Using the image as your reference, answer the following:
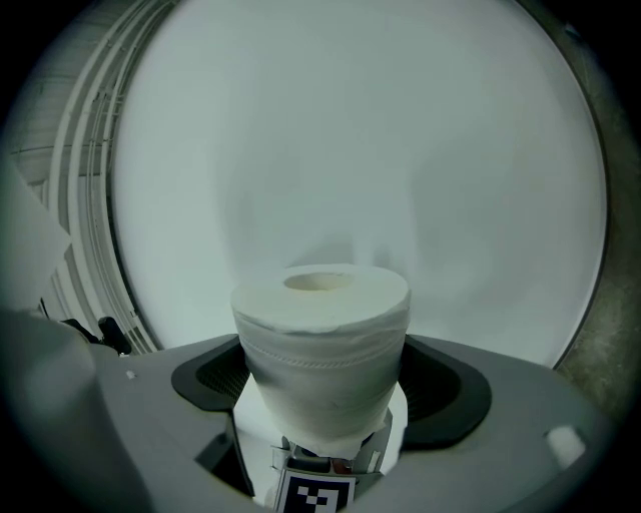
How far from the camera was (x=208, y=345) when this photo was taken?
6.8 centimetres

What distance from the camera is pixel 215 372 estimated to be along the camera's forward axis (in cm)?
5.5
